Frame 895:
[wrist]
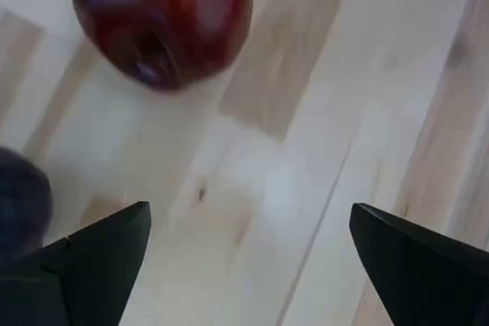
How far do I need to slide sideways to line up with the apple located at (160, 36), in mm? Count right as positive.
-36
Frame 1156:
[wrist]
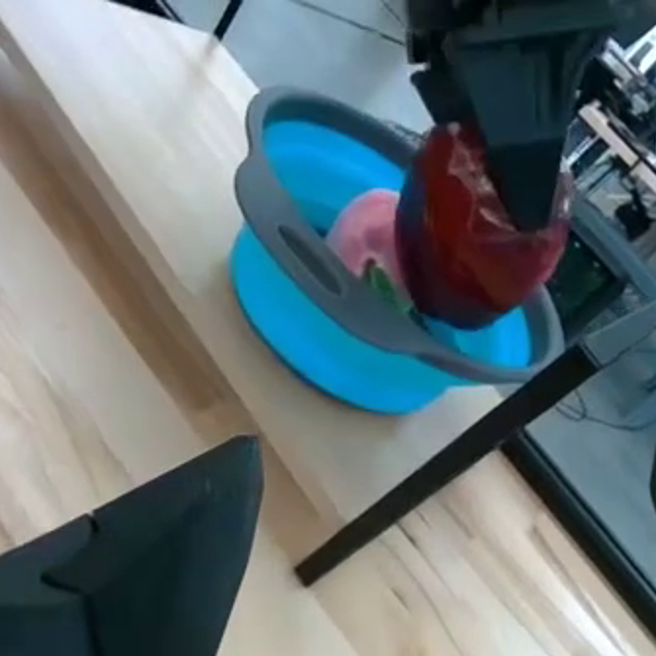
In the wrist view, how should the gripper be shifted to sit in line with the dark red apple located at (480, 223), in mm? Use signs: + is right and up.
[19, 18]
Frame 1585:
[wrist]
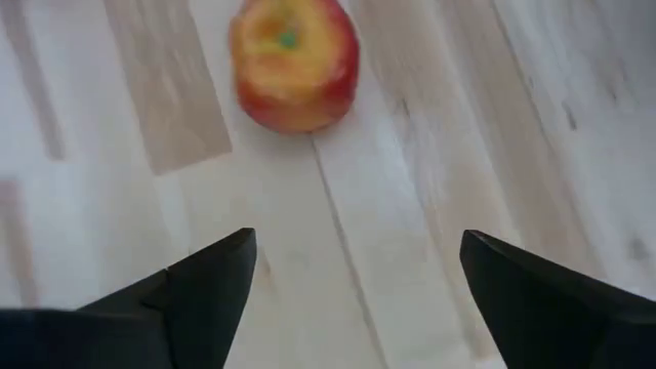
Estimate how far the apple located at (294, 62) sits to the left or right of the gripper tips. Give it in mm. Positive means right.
-24
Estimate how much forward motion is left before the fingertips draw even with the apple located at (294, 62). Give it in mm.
39
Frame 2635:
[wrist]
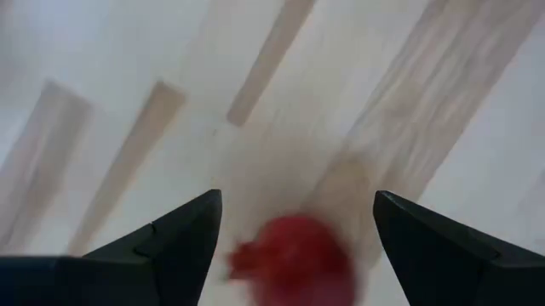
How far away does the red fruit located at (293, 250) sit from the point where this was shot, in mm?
120
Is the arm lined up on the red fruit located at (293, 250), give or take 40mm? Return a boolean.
true
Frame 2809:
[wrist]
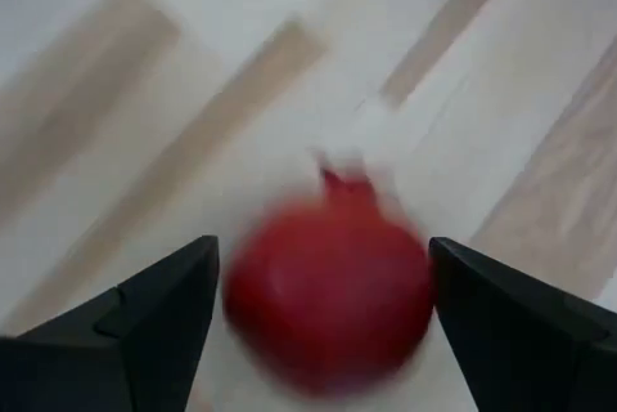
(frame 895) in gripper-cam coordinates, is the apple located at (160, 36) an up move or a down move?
up
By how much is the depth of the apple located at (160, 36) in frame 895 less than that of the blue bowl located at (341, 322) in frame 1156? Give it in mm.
103
